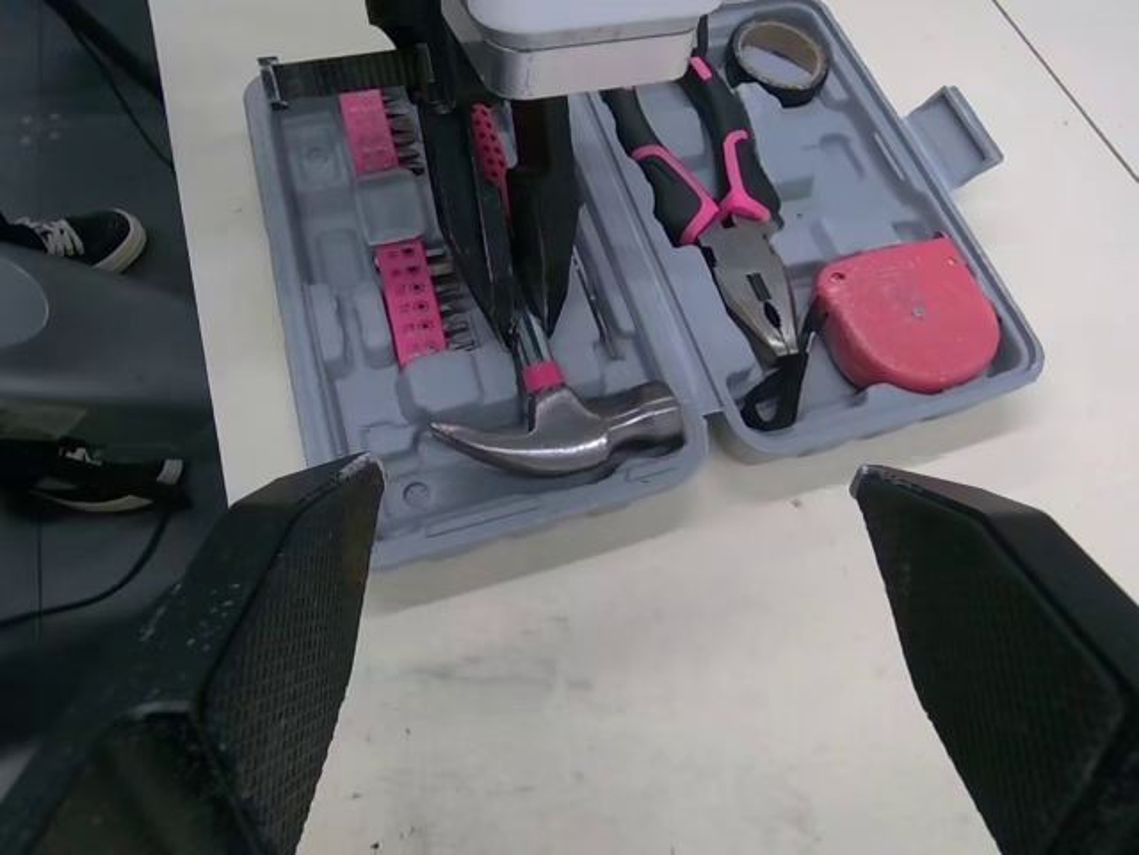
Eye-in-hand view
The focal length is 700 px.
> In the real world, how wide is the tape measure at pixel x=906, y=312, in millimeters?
60 millimeters
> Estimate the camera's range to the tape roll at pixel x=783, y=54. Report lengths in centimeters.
29.6 centimeters
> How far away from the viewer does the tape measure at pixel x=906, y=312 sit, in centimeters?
23.8 centimeters
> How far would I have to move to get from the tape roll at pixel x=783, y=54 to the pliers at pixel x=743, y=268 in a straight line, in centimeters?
11.9 centimeters
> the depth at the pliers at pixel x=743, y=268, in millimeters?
247 millimeters
